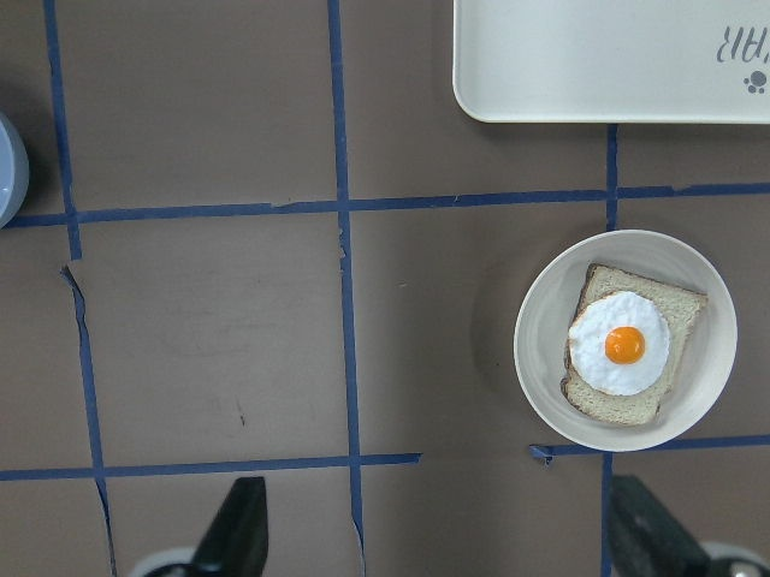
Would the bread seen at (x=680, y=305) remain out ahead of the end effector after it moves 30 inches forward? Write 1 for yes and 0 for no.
0
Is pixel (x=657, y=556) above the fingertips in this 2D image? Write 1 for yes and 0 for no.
0
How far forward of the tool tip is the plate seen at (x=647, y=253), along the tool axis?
about 13.4 inches
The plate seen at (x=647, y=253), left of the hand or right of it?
right
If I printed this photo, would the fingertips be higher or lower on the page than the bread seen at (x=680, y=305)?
lower
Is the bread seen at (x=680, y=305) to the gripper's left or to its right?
right
